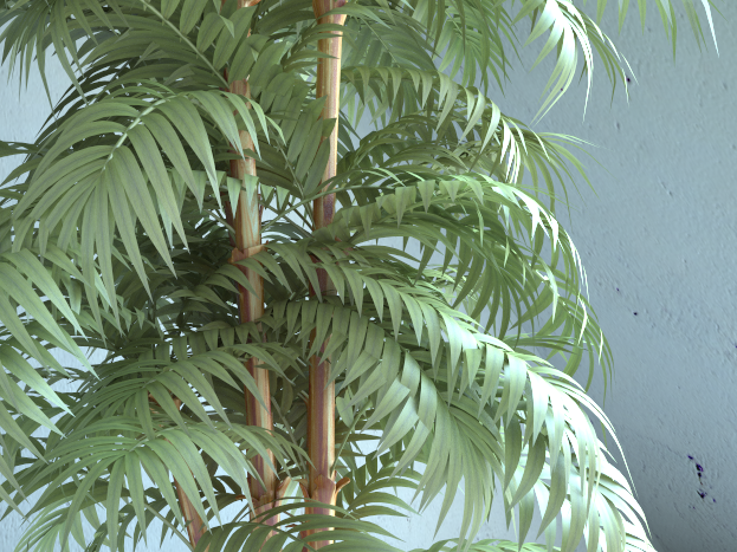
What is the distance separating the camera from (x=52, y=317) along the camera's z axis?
0.73 meters

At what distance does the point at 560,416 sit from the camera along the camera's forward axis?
2.73 ft

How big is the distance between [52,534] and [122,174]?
683 millimetres

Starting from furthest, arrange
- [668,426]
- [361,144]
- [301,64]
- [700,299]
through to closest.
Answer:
[668,426] → [700,299] → [361,144] → [301,64]

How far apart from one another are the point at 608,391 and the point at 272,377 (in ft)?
5.69

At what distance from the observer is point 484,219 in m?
1.09

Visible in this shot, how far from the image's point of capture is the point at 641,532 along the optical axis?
2.95ft

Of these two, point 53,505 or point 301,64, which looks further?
point 53,505

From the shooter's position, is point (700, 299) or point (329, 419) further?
point (700, 299)

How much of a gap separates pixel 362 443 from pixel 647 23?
114 centimetres

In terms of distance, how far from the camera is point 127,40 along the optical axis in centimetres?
96

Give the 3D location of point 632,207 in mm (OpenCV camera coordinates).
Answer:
(534, -139, 2129)

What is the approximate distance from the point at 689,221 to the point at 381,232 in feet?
3.72

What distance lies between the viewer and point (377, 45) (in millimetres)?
1304

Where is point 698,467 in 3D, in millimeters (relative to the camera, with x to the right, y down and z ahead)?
(817, 475, 2595)

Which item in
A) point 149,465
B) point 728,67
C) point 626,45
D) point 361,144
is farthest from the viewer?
point 626,45

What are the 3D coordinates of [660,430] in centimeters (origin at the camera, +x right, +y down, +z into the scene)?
(72, 38, 260)

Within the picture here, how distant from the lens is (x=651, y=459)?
2.72m

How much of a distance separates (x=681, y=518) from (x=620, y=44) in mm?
1472

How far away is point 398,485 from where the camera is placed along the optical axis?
1.14 m

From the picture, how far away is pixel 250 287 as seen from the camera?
1007mm

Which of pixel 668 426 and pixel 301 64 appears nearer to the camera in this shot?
pixel 301 64

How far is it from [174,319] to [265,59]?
0.31 m
